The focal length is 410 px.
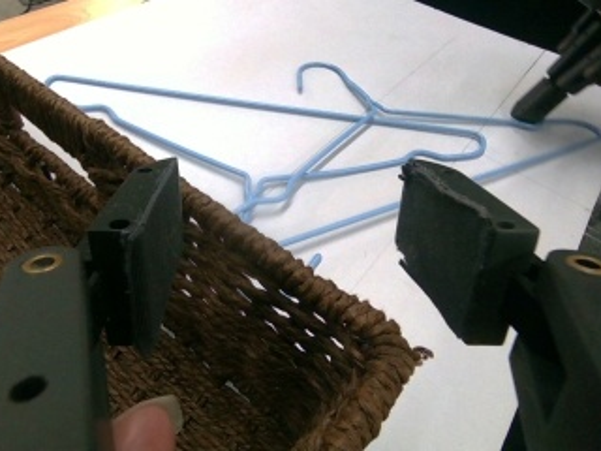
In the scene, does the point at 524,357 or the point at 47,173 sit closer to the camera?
the point at 524,357

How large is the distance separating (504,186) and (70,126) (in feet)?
1.059

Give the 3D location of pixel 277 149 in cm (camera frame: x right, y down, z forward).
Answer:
(-2.0, -6.3, 33.6)

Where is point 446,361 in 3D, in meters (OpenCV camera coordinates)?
(0.084, 0.079, 0.243)

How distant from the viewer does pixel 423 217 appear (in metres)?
0.103

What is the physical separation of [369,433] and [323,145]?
276mm

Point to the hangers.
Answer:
(374, 117)

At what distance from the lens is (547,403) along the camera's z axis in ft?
0.232

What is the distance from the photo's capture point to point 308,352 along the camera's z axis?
0.143 meters

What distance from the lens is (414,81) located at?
0.434 meters

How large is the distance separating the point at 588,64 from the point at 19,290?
1.389ft

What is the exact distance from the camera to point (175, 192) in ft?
0.349

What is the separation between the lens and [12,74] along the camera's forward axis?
6.91 inches

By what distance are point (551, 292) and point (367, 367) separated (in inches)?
2.08

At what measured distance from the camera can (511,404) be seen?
0.234m

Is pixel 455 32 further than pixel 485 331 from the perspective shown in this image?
Yes

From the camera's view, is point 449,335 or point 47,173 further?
point 449,335

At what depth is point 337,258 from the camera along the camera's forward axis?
0.908ft
